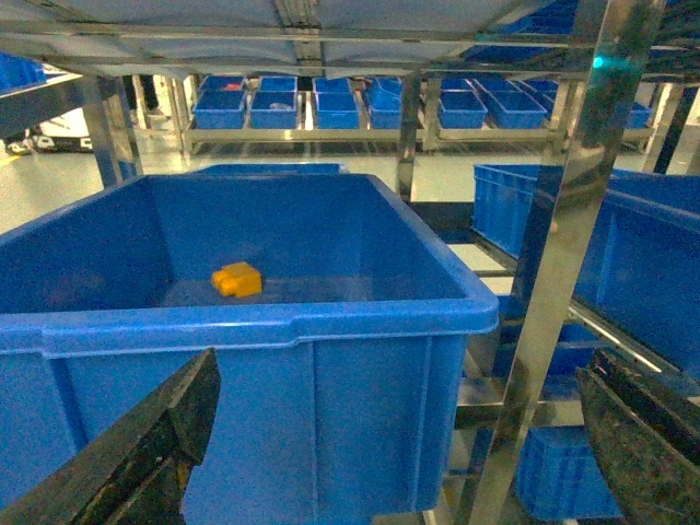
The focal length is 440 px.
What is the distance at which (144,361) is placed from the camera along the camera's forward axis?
0.23m

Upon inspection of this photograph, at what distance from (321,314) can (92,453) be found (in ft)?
0.52

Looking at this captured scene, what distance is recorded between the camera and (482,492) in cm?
50.6

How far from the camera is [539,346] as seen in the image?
396 mm

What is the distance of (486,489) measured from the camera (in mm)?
503

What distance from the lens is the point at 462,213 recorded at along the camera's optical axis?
1.14 m

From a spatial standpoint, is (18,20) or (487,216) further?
(487,216)

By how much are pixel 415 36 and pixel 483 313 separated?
1.320ft

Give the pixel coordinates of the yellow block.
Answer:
(237, 279)

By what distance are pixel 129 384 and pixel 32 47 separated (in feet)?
2.07

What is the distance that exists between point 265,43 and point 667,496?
0.62 meters

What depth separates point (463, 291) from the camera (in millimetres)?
261

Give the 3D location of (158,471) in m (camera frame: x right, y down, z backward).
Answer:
(-0.034, 0.034, -0.075)

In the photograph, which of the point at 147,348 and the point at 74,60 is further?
the point at 74,60

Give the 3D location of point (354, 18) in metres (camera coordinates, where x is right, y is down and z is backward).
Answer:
(-0.004, -0.265, -0.455)

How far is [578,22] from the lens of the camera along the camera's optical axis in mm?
293

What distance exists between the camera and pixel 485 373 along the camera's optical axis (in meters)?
0.47

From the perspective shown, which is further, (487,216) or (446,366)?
(487,216)
